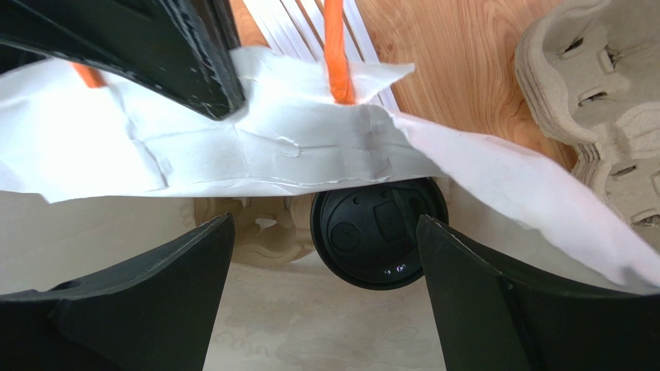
Okay, the round black plastic lid at (378, 232) versus point (457, 307): which one's closer to the camera?
Answer: point (457, 307)
Looking at this photo, is point (512, 261) farther from the camera than point (631, 49)?
Answer: no
What is the Euclidean distance between point (512, 261) and point (452, 284) in centimeters?
Answer: 2.1cm
